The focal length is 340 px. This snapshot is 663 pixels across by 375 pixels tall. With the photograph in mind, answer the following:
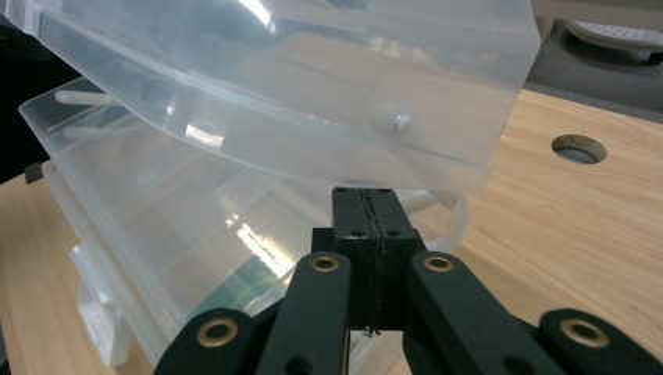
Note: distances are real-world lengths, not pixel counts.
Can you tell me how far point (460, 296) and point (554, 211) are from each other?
11.99 inches

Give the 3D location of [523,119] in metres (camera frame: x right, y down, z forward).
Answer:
(0.230, -0.081, 0.404)

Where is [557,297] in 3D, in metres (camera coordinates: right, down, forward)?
(0.171, 0.083, 0.254)

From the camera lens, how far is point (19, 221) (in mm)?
412

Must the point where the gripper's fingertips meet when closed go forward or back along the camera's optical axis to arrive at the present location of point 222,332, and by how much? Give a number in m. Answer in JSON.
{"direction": "back", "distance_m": 0.054}

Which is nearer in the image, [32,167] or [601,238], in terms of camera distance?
[601,238]

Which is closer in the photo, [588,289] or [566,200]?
[588,289]

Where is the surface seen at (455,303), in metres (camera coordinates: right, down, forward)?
(0.022, 0.021, 0.060)

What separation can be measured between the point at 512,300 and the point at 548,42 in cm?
188.7

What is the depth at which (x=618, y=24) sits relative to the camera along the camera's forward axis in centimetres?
107.4

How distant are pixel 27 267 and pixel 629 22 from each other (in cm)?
155.0

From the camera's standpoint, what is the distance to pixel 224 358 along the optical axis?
5.1cm

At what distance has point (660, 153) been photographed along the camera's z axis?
0.34m

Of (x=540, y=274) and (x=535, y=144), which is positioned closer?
(x=540, y=274)

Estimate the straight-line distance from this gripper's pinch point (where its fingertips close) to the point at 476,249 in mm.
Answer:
220

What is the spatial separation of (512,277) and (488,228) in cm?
4.9

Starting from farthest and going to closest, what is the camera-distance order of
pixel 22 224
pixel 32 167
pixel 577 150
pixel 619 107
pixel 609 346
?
1. pixel 619 107
2. pixel 32 167
3. pixel 22 224
4. pixel 577 150
5. pixel 609 346

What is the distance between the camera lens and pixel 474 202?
329mm

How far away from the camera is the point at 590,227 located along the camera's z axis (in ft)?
0.95

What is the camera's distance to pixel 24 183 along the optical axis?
1.529ft

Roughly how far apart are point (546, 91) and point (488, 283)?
146.2cm

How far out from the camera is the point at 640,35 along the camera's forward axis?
1390 millimetres

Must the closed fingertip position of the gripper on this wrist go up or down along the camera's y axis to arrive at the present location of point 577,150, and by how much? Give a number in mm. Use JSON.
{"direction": "up", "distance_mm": 45}

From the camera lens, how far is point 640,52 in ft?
4.89

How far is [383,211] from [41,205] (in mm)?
506

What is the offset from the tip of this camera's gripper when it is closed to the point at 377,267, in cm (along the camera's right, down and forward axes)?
(0.2, 1.3, -3.0)

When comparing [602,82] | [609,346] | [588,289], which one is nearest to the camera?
[609,346]
